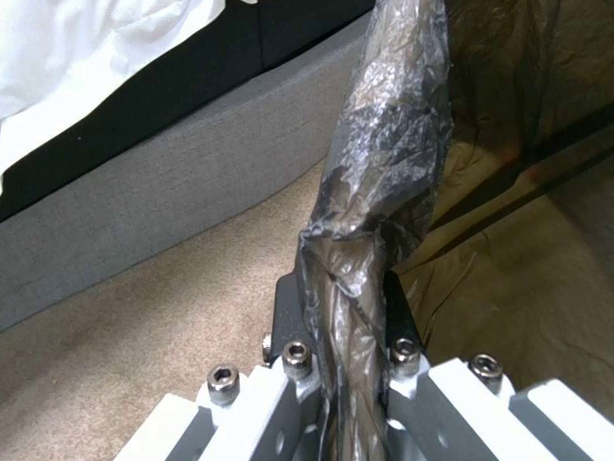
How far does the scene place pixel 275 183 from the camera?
2.311 feet

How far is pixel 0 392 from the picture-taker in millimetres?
497

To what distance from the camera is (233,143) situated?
2.017 feet

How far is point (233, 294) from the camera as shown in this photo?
0.579 m

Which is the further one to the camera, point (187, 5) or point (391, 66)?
point (187, 5)

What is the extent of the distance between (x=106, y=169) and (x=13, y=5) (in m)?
0.208

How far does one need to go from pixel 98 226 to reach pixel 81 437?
215mm

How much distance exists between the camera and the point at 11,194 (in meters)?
0.446

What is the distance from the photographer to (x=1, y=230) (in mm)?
464

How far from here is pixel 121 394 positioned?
488mm

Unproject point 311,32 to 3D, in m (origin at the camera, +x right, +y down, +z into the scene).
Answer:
(0.007, -0.255, 0.660)

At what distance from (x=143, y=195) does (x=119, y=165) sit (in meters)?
0.055

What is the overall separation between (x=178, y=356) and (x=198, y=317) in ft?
0.173

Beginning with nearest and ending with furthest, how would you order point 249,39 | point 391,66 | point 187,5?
point 391,66, point 187,5, point 249,39

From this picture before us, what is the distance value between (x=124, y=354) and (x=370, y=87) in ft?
1.696

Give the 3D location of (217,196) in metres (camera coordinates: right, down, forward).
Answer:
(-0.150, -0.043, 0.642)

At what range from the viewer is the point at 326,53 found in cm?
68.6

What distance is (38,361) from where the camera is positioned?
520mm

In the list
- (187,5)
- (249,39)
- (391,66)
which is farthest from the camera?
(249,39)

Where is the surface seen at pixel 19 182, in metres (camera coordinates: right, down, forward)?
(-0.341, -0.043, 0.442)

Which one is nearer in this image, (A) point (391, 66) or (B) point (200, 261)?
(A) point (391, 66)

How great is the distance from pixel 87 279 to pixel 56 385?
127mm
